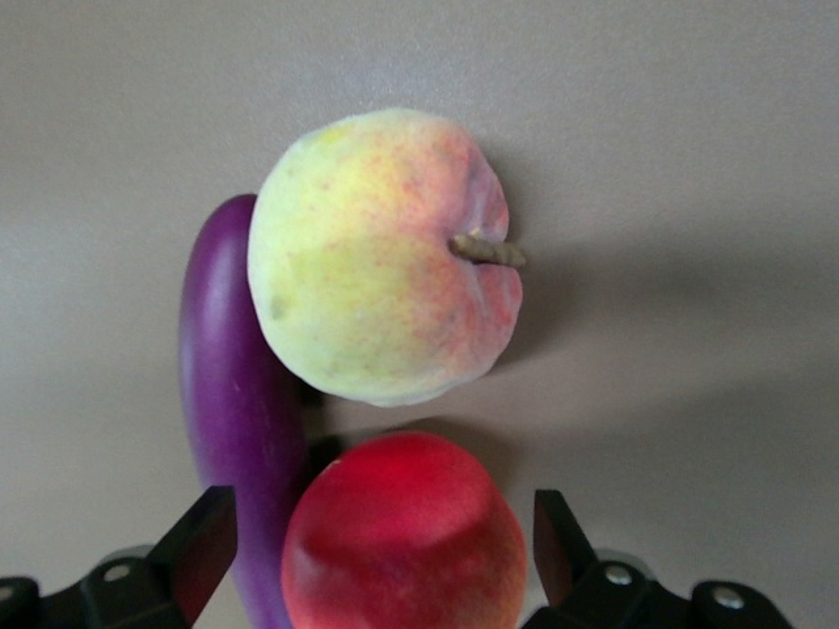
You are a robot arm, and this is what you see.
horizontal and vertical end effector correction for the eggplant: Left: 50 millimeters, up: 34 millimeters.
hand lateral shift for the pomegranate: Right: 7 millimeters.
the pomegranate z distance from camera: 135 millimeters.
